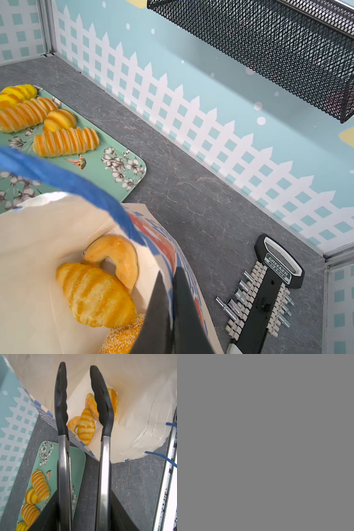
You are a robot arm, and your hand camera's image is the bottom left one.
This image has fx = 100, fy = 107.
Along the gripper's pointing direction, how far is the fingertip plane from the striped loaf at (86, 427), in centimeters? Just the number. 29.5
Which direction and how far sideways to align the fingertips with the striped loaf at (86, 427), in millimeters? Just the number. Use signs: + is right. 15
